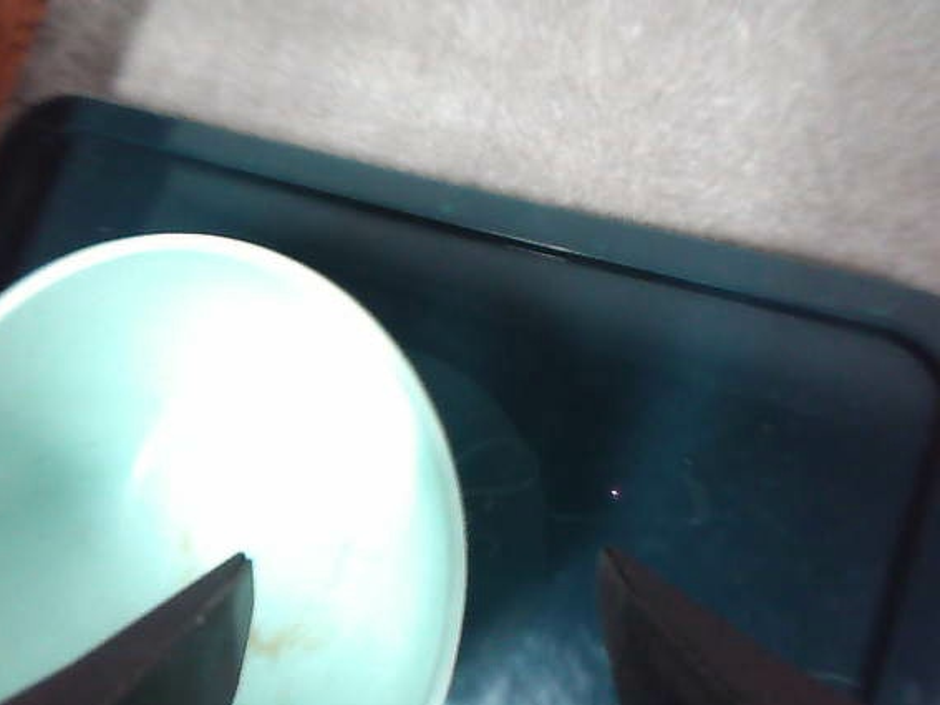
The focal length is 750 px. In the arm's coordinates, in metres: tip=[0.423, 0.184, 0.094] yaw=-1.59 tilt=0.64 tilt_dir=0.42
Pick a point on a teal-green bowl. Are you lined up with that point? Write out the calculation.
Teal-green bowl: pixel (130, 500)
Going straight down, the gripper lands at: (439, 574)
Offset right in the picture ≈ -0.089 m
Offset up in the picture ≈ 0.015 m
Picture right, in the arm's axes = (cos(yaw), sin(yaw)) = (cos(-1.59), sin(-1.59)) = (-0.019, -1.000)
Picture up, in the arm's axes = (-sin(yaw), cos(yaw)) = (1.000, -0.019)
Move = offset right * picture right + offset up * picture up = -0.089 * (-0.019, -1.000) + 0.015 * (1.000, -0.019) = (0.017, 0.089) m
Target = tip + move = (0.423, 0.184) + (0.017, 0.089) = (0.440, 0.273) m
Distance to move = sqrt(0.017^2 + 0.089^2) = 0.091 m
Lined up (within 0.02 m)? 0.091 >= 0.02, so no
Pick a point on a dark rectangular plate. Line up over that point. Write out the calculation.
Dark rectangular plate: pixel (675, 417)
Going straight down, the gripper lands at: (439, 574)
Offset right in the picture ≈ 0.041 m
Offset up in the picture ≈ 0.034 m
Picture right, in the arm's axes = (cos(yaw), sin(yaw)) = (cos(-1.59), sin(-1.59)) = (-0.019, -1.000)
Picture up, in the arm's axes = (-sin(yaw), cos(yaw)) = (1.000, -0.019)
Move = offset right * picture right + offset up * picture up = 0.041 * (-0.019, -1.000) + 0.034 * (1.000, -0.019) = (0.033, -0.042) m
Target = tip + move = (0.423, 0.184) + (0.033, -0.042) = (0.456, 0.142) m
Distance to move = sqrt(0.033^2 + (-0.042)^2) = 0.053 m
Lined up already (within 0.02 m)? 0.053 >= 0.02, so no
